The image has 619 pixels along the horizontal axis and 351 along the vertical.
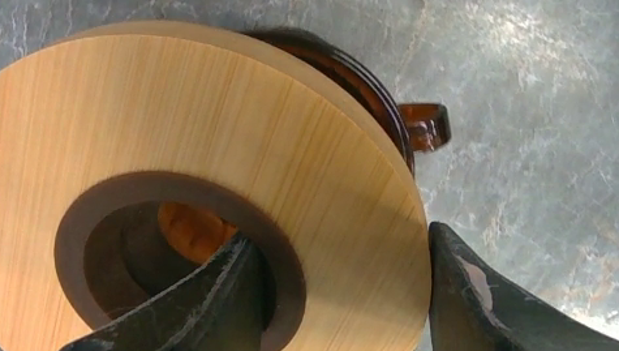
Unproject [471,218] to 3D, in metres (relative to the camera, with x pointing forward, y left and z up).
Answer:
(0.301, -0.088, -0.023)

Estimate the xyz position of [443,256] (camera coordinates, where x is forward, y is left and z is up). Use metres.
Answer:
(0.117, -0.028, -0.017)

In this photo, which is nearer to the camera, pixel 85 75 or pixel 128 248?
pixel 85 75

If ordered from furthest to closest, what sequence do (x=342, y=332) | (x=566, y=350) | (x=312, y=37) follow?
(x=312, y=37), (x=342, y=332), (x=566, y=350)

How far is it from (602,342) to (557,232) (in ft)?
0.827

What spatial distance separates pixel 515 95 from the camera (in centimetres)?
27.9

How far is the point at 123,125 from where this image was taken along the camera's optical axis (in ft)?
0.390

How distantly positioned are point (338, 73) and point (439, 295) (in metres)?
0.094

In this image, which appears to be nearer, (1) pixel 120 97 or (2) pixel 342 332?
(1) pixel 120 97

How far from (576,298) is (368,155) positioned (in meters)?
0.259

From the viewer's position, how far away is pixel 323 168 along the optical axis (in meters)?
0.118

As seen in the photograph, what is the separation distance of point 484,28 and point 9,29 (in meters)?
0.222

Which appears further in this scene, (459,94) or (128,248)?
(459,94)

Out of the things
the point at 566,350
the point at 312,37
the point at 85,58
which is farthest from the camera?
the point at 312,37

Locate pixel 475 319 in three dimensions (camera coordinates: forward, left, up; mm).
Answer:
(87, -26, -22)

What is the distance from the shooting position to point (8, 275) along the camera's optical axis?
0.474ft

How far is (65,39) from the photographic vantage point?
11.6 cm

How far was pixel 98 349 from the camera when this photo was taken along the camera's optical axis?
0.245 feet

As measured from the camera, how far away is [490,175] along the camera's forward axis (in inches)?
11.52

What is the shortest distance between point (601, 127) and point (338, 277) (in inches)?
8.57

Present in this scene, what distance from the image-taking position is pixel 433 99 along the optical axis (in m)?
0.279

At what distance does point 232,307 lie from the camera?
0.100 meters

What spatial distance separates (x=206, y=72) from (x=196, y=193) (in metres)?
0.028
